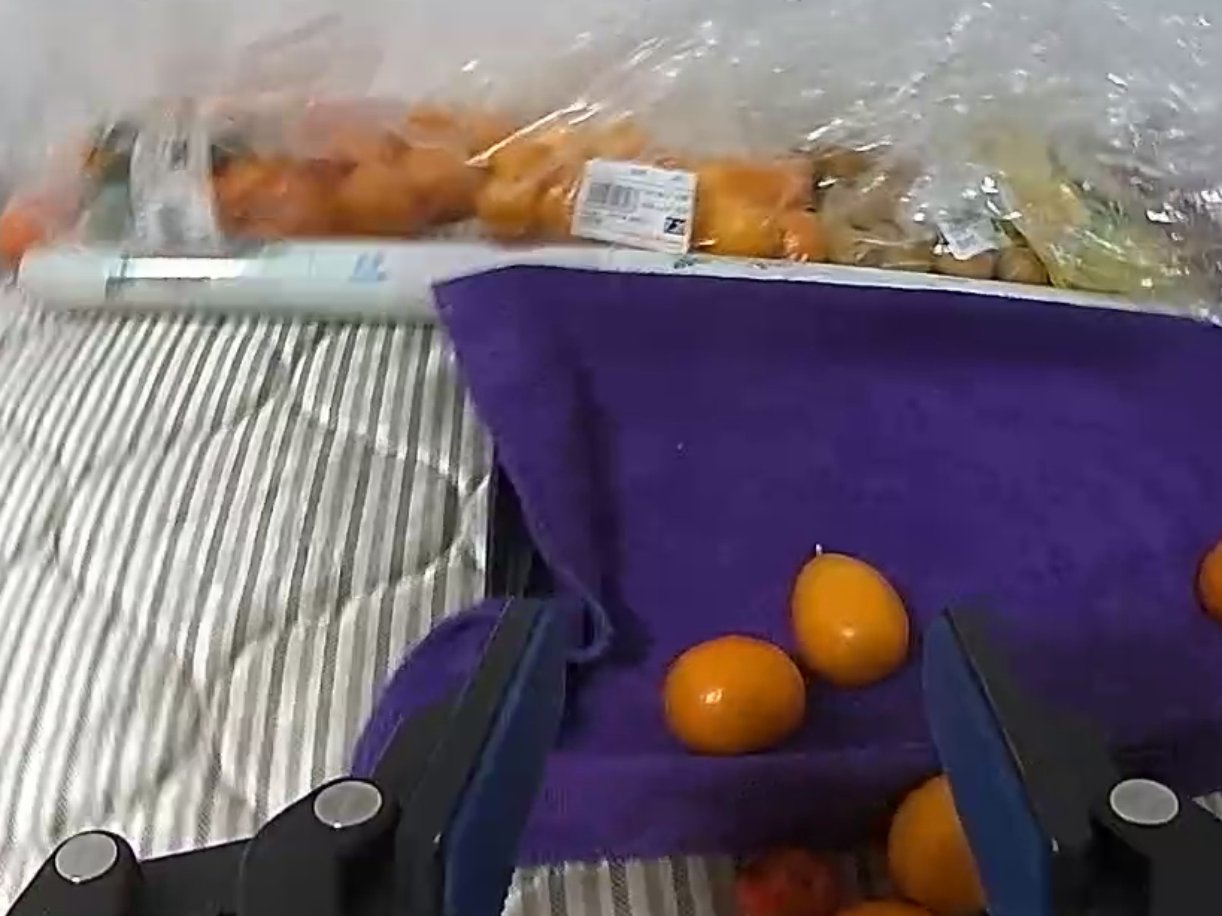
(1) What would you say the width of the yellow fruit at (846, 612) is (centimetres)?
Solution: Approximately 3.2 cm
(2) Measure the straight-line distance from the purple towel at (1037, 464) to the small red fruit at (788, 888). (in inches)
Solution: Approximately 8.2 in
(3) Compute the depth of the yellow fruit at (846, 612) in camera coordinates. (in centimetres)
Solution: Approximately 24.7 cm
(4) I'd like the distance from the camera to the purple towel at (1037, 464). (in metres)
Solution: Approximately 0.348 m
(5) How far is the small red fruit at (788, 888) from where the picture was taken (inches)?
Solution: Approximately 7.6 in
